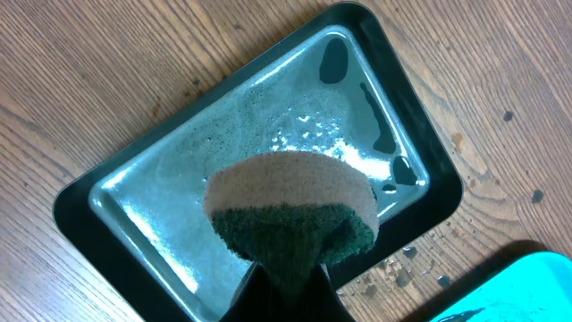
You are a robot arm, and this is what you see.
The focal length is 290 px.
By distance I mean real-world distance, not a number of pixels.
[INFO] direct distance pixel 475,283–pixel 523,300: 0.062 meters
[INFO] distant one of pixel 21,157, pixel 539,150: pixel 539,150
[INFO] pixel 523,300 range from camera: 0.302 meters
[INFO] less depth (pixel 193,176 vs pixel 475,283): pixel 193,176
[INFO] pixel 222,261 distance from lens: 0.258 meters
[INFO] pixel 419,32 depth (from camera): 0.243 meters
